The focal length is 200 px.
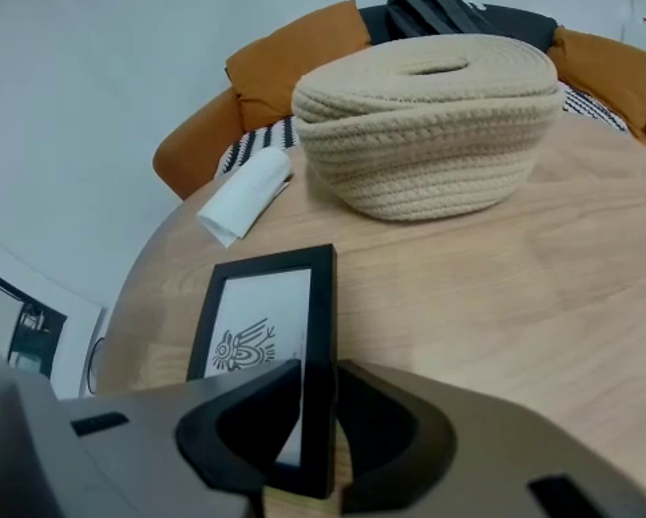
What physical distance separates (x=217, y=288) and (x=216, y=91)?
1.031m

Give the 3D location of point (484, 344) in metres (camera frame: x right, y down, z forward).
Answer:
(0.091, 0.047, 0.090)

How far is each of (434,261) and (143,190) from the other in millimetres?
1323

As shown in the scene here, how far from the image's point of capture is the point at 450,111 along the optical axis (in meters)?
0.076

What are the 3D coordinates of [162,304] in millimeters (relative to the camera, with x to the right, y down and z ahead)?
(-186, 52, 193)

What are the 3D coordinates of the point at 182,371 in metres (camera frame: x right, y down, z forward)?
(-0.122, 0.098, 0.139)

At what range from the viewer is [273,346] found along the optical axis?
0.129 meters

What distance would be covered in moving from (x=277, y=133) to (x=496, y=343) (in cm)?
63.8

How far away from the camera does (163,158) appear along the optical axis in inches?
14.27

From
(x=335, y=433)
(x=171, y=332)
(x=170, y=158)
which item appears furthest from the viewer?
(x=170, y=158)

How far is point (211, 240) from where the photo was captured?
0.723 ft

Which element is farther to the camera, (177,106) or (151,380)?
(177,106)

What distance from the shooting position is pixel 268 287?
0.145 meters

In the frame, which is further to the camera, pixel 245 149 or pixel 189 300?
pixel 245 149

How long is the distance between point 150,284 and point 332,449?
11.29 inches

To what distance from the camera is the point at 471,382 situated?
0.083 m

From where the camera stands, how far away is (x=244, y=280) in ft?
0.506

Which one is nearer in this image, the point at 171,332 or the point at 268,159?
the point at 171,332

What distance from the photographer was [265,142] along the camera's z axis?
1.694 feet

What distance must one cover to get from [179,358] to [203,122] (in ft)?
2.002

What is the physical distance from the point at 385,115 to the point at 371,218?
0.083 metres

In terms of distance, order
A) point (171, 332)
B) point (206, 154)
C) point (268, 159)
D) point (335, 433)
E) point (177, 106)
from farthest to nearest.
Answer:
point (177, 106) > point (206, 154) > point (268, 159) > point (171, 332) > point (335, 433)

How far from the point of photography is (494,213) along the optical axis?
0.125 m
